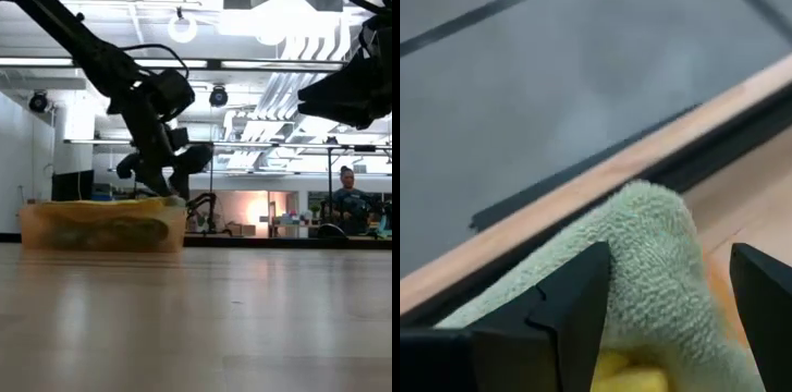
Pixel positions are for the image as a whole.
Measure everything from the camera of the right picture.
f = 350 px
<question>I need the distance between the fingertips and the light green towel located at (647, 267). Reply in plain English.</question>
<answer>Close to 0.013 m.</answer>
